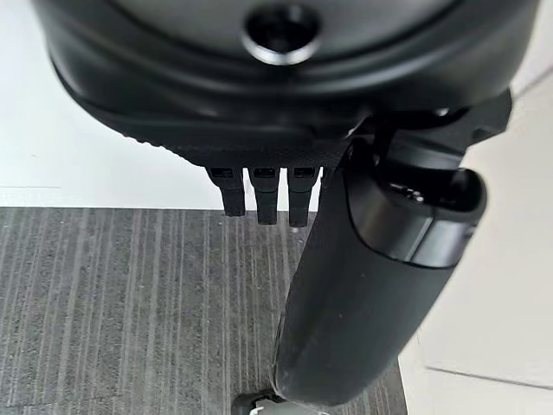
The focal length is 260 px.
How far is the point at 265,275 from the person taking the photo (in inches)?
23.76

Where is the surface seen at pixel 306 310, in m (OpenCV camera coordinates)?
(0.009, 0.032, 0.080)

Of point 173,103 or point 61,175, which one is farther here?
point 61,175

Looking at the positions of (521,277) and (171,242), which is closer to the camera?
(521,277)

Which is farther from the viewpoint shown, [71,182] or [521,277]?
[71,182]

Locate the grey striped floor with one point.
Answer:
(129, 303)

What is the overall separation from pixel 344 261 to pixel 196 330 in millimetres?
562

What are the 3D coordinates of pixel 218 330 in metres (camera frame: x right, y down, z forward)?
(-0.121, 0.259, 0.548)

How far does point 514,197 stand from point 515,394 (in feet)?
0.965

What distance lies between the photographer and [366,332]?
0.072 m

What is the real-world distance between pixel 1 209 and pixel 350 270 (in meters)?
0.737

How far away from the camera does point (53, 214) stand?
21.82 inches

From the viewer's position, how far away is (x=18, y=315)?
1.601 feet

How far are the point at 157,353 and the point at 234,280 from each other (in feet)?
0.645

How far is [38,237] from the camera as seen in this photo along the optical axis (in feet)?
1.756

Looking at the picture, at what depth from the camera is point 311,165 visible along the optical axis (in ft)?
0.323

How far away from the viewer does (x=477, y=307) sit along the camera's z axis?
0.423 m

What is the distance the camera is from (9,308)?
488 mm
